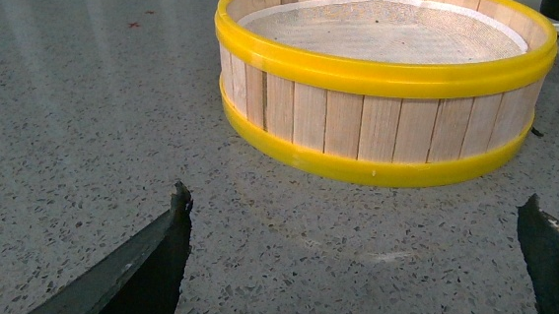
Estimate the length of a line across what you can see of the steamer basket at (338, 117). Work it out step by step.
True size ≈ 17.7 cm
Edge pixels: (221, 61), (537, 97)
Apparent size = √((537 − 221)² + (97 − 61)²) = 318 px
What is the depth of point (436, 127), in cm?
18.7
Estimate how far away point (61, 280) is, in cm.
14.9
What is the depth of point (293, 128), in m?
0.203
